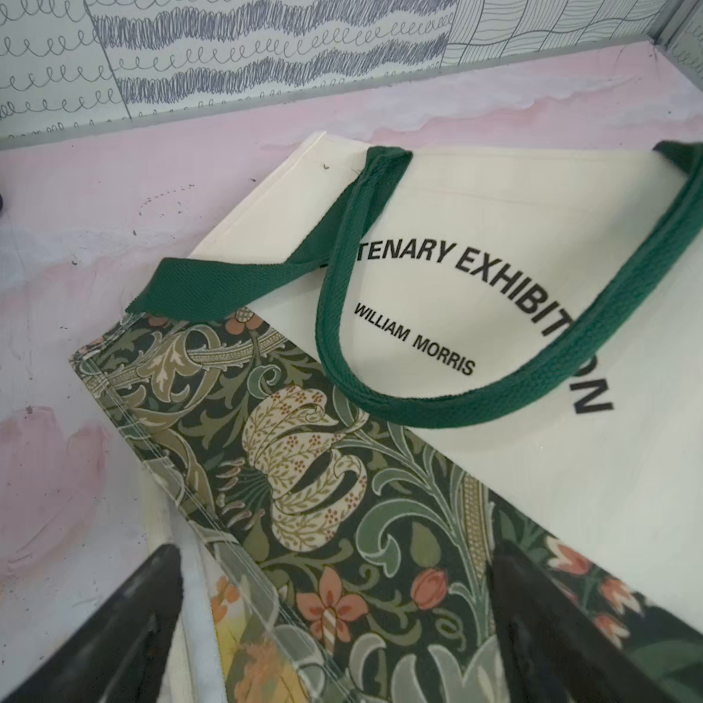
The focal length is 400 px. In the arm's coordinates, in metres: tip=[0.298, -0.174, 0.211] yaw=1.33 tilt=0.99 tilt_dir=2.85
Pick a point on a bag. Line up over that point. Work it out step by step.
Bag: at (470, 311)
Where the gripper would land: (320, 573)
Gap right in the picture ≈ 0.086 m
Gap up in the picture ≈ 0.127 m
Picture right, in the arm's axes = (cos(yaw), sin(yaw)) = (cos(1.33), sin(1.33)) = (0.238, 0.971)
Picture up, in the arm's axes = (-sin(yaw), cos(yaw)) = (-0.971, 0.238)
Move = gap right × picture right + gap up × picture up = 0.086 × (0.238, 0.971) + 0.127 × (-0.971, 0.238) = (-0.103, 0.114) m
New position = tip + move = (0.298, -0.174) + (-0.103, 0.114) = (0.195, -0.060) m
Distance to move = √((-0.103)² + 0.114²) = 0.154 m
Lined up before the move (within 0.02 m)? 0.154 ≥ 0.02, so no
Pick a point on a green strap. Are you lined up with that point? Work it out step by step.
Green strap: at (193, 289)
Where the gripper would land: (320, 573)
Gap right in the picture ≈ -0.098 m
Gap up in the picture ≈ 0.177 m
Picture right, in the arm's axes = (cos(yaw), sin(yaw)) = (cos(1.33), sin(1.33)) = (0.238, 0.971)
Picture up, in the arm's axes = (-sin(yaw), cos(yaw)) = (-0.971, 0.238)
Move = gap right × picture right + gap up × picture up = -0.098 × (0.238, 0.971) + 0.177 × (-0.971, 0.238) = (-0.195, -0.053) m
New position = tip + move = (0.298, -0.174) + (-0.195, -0.053) = (0.103, -0.227) m
Distance to move = √((-0.195)² + (-0.053)²) = 0.202 m
Lined up (within 0.02 m)? 0.202 ≥ 0.02, so no
